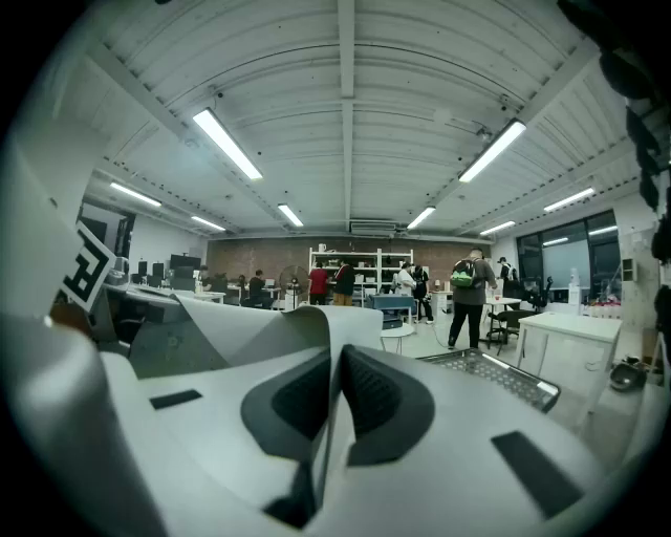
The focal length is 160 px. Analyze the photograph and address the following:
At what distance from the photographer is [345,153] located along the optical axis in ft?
5.884

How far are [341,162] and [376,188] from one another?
3.379 feet

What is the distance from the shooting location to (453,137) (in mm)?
1451

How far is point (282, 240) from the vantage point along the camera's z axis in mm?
4885

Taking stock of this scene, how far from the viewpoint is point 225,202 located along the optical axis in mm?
3289

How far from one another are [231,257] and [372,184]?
499.7 cm

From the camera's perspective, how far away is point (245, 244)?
4855mm

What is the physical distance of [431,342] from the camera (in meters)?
2.526

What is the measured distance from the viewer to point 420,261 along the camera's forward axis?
4782 millimetres

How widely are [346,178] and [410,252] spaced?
10.755ft

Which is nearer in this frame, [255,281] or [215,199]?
[215,199]

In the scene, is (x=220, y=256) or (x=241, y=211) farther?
(x=220, y=256)

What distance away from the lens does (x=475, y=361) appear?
640mm

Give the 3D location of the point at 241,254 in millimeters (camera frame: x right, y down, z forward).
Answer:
(-3368, -479, 4834)

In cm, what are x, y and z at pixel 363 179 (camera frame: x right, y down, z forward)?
(40.2, -163.4, 268.7)

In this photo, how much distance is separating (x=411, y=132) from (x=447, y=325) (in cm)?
401.8
